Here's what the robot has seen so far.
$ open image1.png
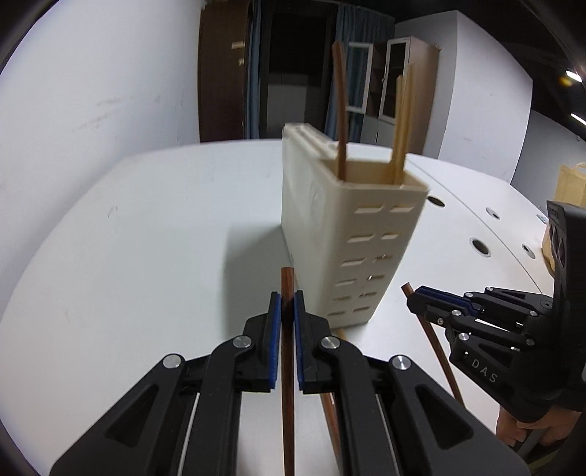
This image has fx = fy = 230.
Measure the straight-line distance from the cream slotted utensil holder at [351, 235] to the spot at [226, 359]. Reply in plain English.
~11.2 centimeters
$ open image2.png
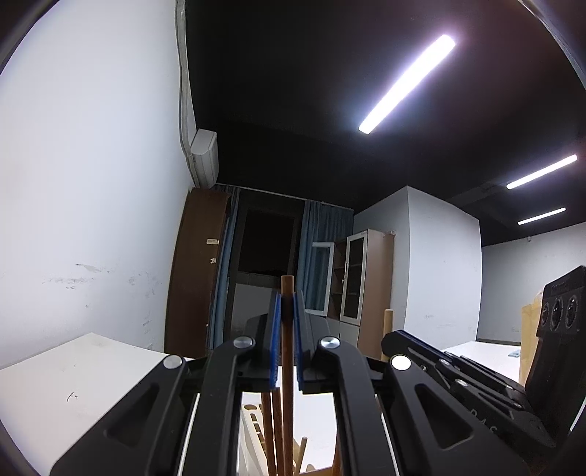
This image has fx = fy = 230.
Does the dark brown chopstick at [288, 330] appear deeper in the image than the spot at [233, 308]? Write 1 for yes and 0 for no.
0
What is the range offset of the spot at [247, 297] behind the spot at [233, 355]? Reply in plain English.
I'd say 336.9 centimeters.
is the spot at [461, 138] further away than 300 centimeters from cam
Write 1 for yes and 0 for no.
0
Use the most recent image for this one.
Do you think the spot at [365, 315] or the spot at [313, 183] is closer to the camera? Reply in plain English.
Should be the spot at [365, 315].
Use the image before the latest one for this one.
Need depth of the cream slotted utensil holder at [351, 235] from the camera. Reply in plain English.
Roughly 14.7 centimeters from the viewpoint.
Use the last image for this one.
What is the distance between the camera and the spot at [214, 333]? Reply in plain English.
It's roughly 283.1 centimeters from the lens.
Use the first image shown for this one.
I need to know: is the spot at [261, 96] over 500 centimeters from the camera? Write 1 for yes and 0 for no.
0
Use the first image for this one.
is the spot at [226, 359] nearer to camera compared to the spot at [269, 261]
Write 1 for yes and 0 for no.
1
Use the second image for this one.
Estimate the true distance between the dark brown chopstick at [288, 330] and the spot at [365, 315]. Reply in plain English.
It's about 235.8 centimeters.
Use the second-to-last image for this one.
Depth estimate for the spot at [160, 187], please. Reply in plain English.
The spot at [160, 187] sits about 48.6 centimeters away.
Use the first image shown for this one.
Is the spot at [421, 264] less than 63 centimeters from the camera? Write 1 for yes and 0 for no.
1
